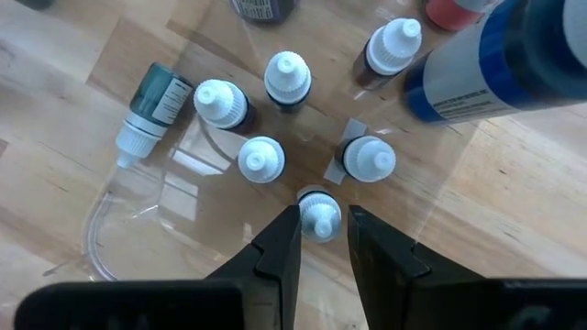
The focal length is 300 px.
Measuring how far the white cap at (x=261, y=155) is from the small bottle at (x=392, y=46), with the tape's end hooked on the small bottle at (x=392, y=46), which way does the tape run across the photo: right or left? left
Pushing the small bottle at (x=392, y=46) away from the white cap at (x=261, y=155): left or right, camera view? right
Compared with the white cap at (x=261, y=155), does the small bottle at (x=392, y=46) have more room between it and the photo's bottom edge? yes
